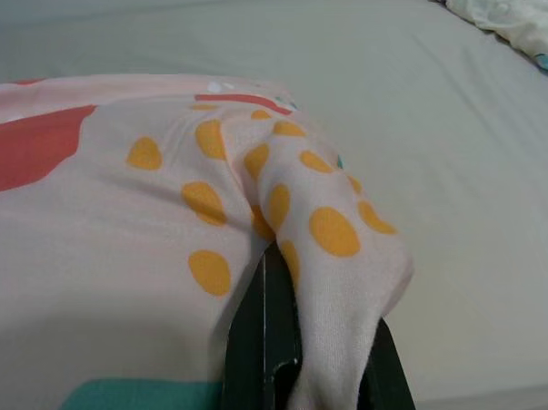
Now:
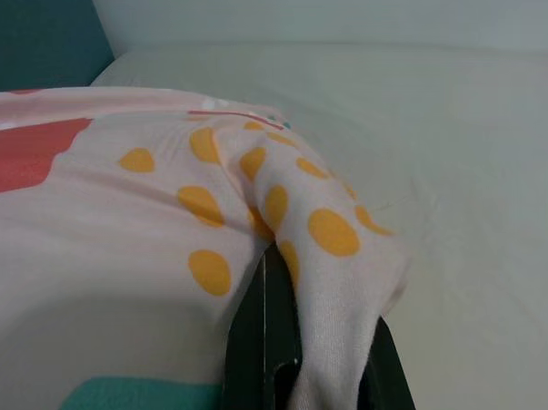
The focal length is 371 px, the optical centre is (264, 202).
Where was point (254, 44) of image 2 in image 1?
[144, 19]
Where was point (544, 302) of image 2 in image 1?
[432, 205]
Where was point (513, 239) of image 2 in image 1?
[403, 160]
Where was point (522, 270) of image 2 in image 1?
[413, 184]
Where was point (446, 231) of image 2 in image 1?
[351, 165]
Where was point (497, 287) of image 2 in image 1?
[396, 202]
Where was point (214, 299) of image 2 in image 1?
moved
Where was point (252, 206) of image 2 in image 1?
moved
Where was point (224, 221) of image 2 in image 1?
moved
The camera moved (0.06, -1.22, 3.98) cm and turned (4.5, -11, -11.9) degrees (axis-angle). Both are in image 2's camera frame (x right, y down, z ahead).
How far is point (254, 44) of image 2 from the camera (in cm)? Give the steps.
Same point in image 1: (144, 19)
Lens distortion: small
With the camera's turn undone = (144, 19) rotated by (-4.5, 11, 11.9) degrees = (255, 47)
Parallax in y = 47 - 44 = 3 px, too small to triangulate
Depth by eye: about 88.2 cm
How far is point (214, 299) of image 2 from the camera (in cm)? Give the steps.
Same point in image 1: it moved, so can't triangulate
Depth by eye: about 9.2 cm
